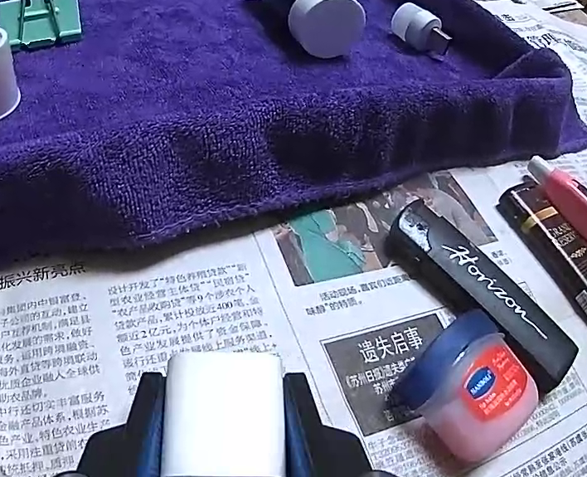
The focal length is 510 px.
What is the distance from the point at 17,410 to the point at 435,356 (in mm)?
110

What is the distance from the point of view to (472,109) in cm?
19.3

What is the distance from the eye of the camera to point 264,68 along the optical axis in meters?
0.227

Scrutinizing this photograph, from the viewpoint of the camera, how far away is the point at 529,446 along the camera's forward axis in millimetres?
136

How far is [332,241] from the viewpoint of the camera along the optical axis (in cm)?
17.1

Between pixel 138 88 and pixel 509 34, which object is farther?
pixel 509 34

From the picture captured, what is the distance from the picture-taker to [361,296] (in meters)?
0.159

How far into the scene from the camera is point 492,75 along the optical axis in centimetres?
26.5

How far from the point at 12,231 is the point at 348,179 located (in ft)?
0.370

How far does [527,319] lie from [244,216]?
0.101 m

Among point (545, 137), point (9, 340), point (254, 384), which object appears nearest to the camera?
point (254, 384)

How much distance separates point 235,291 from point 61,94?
0.378 feet

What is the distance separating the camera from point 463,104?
0.189 meters

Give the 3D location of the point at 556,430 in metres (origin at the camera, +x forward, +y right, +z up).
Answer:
(0.141, 0.087, -0.060)

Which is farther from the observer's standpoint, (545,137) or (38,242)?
(545,137)

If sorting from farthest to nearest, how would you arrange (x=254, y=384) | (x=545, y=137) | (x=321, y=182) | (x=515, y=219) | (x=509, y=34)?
(x=509, y=34)
(x=545, y=137)
(x=515, y=219)
(x=321, y=182)
(x=254, y=384)

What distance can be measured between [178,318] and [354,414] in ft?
0.184

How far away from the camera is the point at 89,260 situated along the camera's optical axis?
0.146 m

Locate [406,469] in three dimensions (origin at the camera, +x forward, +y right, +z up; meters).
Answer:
(0.125, 0.032, -0.061)

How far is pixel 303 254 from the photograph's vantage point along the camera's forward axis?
0.165m

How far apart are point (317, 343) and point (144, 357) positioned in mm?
49

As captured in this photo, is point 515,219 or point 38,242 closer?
point 38,242

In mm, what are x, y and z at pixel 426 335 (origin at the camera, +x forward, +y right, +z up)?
(155, 42, -30)
